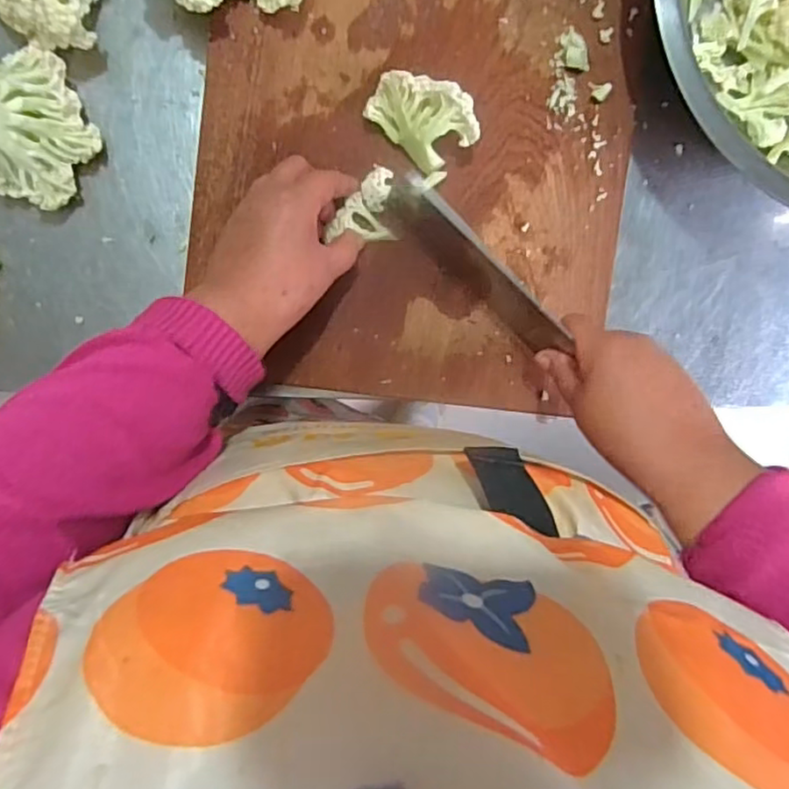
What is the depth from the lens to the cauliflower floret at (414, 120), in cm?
47.4
